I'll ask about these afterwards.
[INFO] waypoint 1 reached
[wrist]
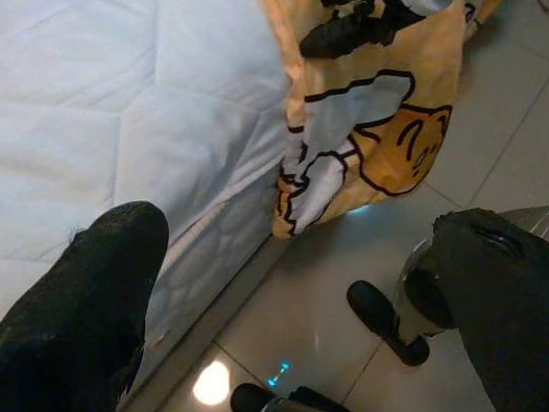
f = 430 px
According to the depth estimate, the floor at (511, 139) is 103.8 centimetres from the camera.
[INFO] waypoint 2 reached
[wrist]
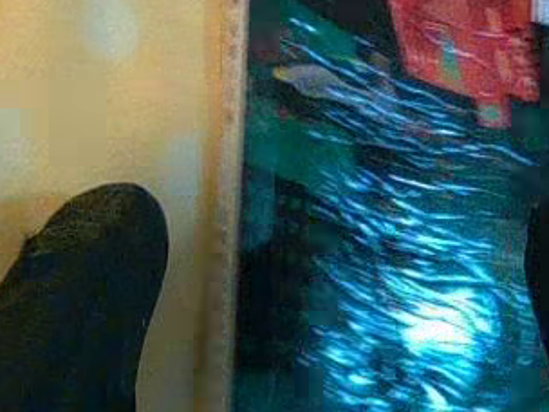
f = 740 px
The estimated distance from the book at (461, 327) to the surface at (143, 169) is 6.3 centimetres.
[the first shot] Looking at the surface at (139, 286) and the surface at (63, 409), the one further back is the surface at (139, 286).
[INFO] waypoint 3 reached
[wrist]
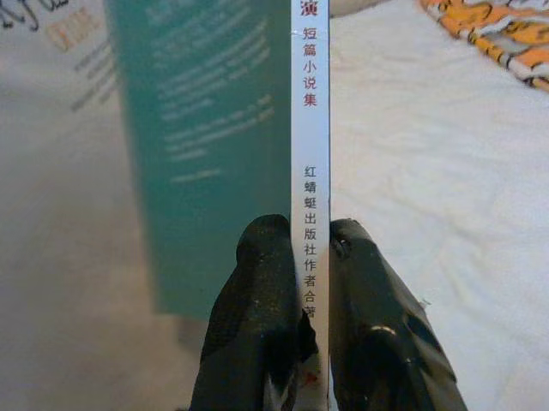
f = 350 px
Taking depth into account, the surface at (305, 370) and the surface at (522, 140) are 50.3 centimetres apart.
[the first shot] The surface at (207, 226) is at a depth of 37.0 centimetres.
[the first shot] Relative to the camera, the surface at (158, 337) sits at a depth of 42.0 centimetres.
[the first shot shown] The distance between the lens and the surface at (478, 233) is 8.6 centimetres.
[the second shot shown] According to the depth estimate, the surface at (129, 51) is 11.4 centimetres from the camera.
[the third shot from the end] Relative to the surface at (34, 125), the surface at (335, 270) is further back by 59.9 centimetres.
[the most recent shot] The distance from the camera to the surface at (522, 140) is 45.4 centimetres.
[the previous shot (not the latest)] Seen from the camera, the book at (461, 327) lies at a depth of 13.3 centimetres.
